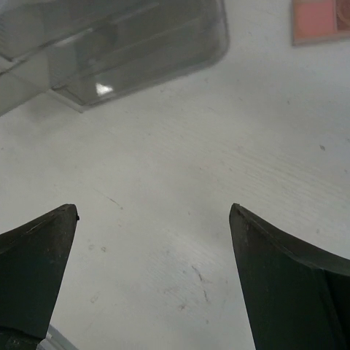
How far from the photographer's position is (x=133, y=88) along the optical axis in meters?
0.308

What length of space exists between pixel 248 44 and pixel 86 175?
0.714 ft

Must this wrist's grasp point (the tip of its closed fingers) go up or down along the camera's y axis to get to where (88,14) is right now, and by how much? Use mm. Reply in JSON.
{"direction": "up", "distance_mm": 131}

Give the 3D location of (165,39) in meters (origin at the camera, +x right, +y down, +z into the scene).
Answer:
(-0.008, -0.113, 0.238)

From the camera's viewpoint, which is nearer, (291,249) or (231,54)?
(291,249)

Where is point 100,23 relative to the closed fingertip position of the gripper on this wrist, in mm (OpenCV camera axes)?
(-42, -129, 58)

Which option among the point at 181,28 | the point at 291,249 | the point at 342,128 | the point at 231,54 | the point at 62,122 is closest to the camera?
the point at 291,249

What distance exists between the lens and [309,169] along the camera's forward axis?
258mm

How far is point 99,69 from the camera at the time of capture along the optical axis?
0.257 m

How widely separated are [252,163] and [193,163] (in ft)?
0.186

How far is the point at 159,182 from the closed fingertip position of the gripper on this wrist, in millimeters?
146

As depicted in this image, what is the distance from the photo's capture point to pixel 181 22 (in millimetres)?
223

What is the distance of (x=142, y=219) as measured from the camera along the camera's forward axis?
0.966 feet

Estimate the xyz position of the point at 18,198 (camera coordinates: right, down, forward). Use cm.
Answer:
(-19.1, 2.8, 34.0)

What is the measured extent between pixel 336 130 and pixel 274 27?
0.381ft

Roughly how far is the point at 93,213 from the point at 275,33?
0.858 feet

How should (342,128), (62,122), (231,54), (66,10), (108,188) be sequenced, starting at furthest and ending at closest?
1. (62,122)
2. (108,188)
3. (231,54)
4. (342,128)
5. (66,10)

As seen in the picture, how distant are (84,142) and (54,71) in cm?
9.4

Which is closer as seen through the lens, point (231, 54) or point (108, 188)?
point (231, 54)

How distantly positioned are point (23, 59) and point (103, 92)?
0.089 meters

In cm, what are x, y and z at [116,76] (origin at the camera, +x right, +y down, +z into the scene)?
(-5.7, -9.5, 27.7)

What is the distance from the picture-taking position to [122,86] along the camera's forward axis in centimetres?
29.9

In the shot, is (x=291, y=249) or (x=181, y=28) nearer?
(x=291, y=249)

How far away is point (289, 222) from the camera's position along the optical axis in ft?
0.845

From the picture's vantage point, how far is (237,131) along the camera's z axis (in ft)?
0.916

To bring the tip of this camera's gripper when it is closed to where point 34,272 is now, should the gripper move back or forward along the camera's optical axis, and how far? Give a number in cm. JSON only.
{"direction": "back", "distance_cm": 5.0}

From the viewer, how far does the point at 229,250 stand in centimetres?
26.8
